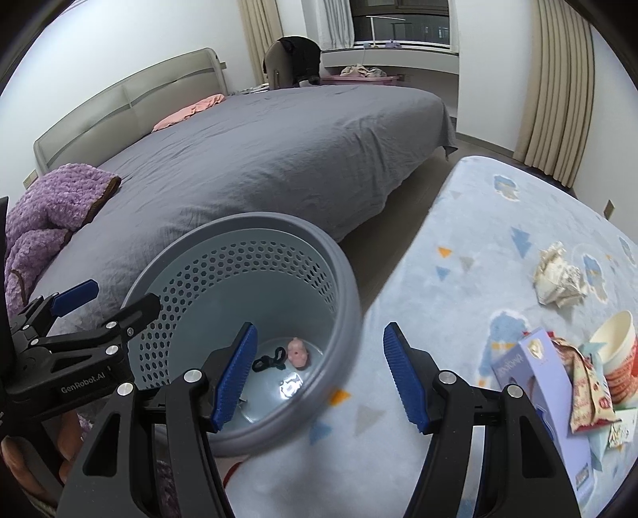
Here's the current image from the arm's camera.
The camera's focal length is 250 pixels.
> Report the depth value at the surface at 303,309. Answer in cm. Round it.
about 37 cm
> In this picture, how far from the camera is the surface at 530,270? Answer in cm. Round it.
about 20 cm
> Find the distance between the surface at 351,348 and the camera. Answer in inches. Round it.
about 7 in
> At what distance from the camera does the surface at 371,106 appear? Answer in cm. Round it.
about 62 cm
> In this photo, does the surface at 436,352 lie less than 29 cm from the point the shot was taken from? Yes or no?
yes
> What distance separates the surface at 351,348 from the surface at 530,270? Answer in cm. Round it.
about 22 cm
